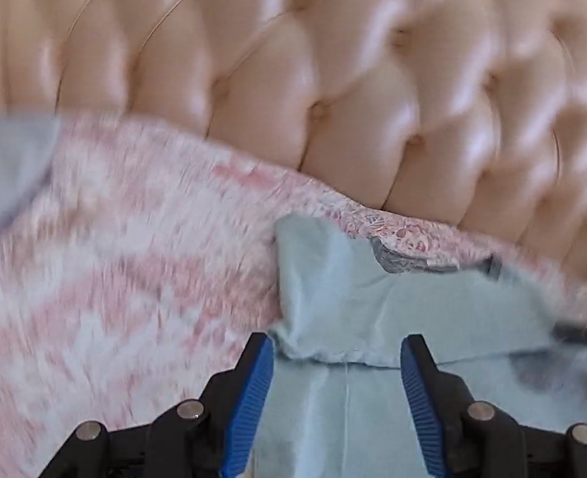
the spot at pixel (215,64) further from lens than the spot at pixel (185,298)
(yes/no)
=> yes
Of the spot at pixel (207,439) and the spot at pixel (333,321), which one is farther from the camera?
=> spot at pixel (333,321)
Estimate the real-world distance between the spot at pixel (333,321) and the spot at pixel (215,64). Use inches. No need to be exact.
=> 16
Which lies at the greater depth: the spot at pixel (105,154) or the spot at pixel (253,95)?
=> spot at pixel (253,95)
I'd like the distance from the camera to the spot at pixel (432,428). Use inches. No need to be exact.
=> 3
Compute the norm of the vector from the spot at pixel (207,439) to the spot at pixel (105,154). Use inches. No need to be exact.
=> 14
